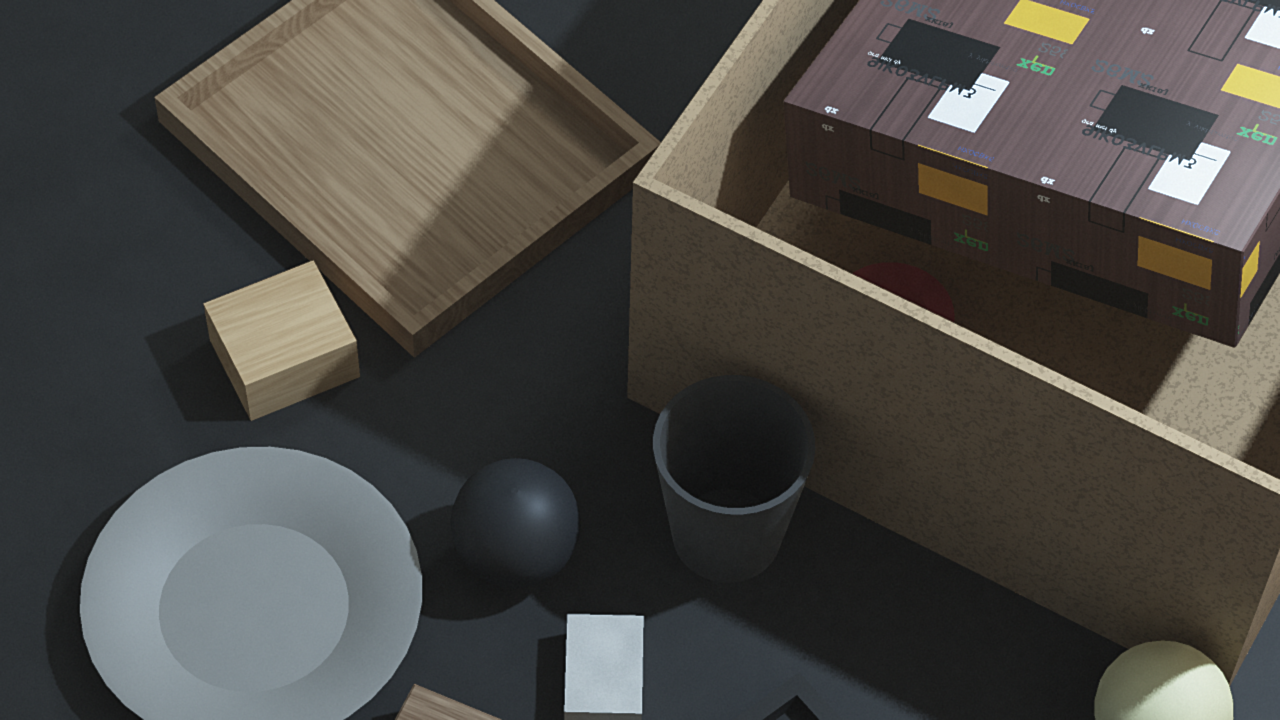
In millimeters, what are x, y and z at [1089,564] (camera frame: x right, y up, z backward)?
(192, -87, -1399)

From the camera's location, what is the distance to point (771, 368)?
55.66 inches

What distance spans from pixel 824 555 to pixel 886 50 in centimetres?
22.5

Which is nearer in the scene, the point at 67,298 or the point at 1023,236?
the point at 1023,236

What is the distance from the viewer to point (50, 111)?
158.2 cm

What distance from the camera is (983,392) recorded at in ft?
4.395

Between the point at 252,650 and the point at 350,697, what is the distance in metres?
0.054

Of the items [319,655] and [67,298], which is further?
[67,298]

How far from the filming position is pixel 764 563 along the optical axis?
1.445 m

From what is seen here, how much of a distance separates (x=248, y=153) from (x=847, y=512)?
0.340m

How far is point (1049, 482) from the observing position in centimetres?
136.6

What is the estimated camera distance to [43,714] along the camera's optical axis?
1.411m

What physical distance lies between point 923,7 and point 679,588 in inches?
10.95

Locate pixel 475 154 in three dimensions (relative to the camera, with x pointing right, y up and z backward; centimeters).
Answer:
(-7.9, 9.8, -156.9)

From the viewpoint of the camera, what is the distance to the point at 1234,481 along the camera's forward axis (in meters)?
1.293

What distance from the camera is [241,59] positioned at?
158.3 cm

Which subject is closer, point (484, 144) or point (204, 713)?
point (204, 713)
